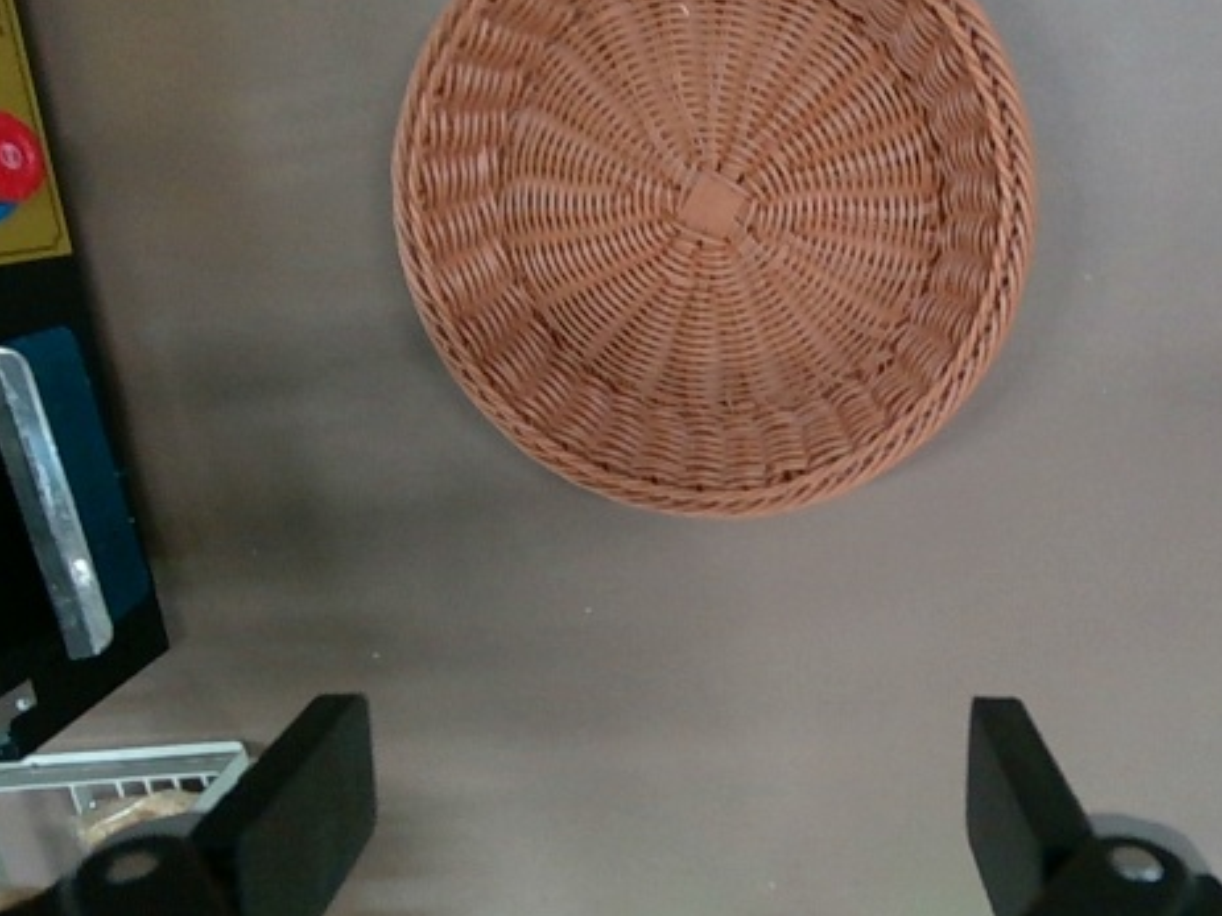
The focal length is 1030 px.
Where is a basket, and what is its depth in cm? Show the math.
Location: (713, 159)
Edges: (394, 191), (1030, 191)
Span in pixels = 1030 − 394 = 636 px
True span ≈ 29.0 cm
Distance = focal length × true span / span in pixels = 1030 × 29.0 / 636 = 47.0 cm
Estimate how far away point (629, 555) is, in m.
0.575
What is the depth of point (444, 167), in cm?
48.6
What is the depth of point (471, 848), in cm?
64.1
